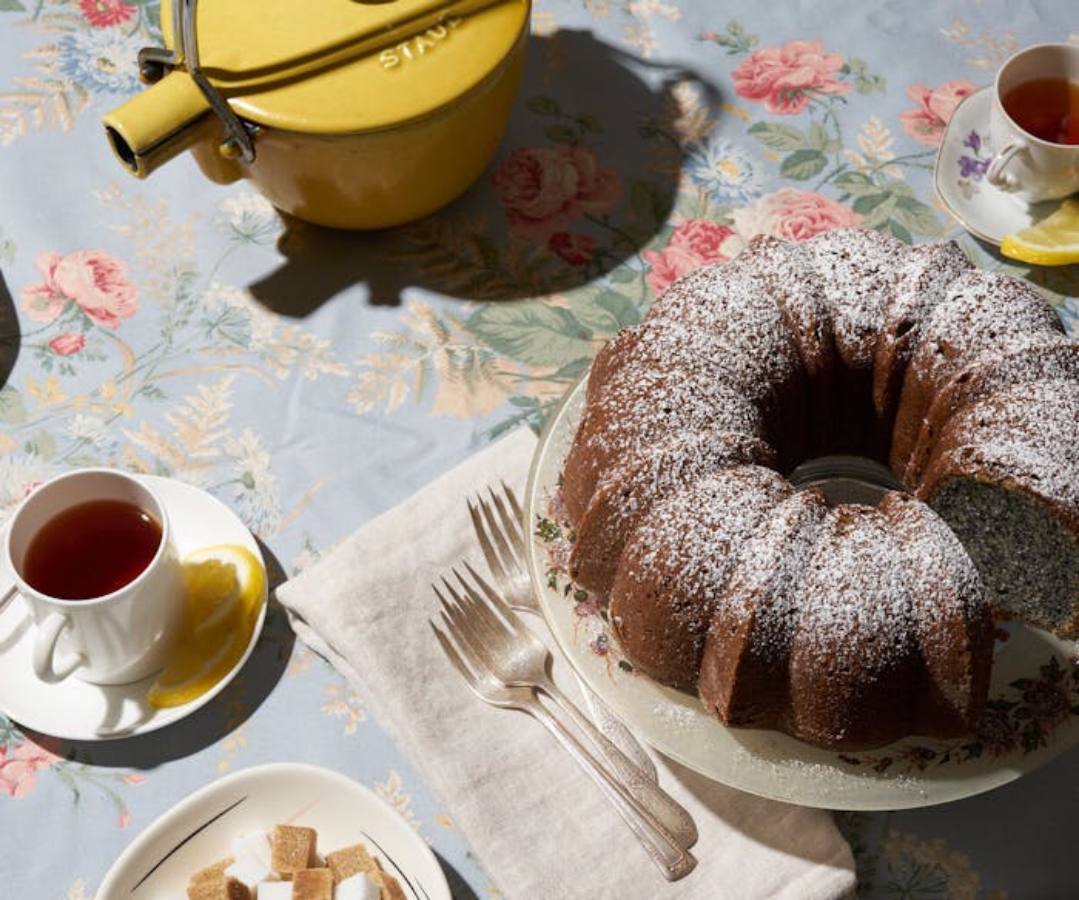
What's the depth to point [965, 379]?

About 66.5 cm.

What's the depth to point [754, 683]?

About 62.3 cm.

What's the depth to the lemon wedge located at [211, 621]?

About 70.2 cm.

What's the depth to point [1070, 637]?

About 64.8 cm.

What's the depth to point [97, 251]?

About 80.7 cm.

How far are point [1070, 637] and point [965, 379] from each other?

About 9.6 cm.

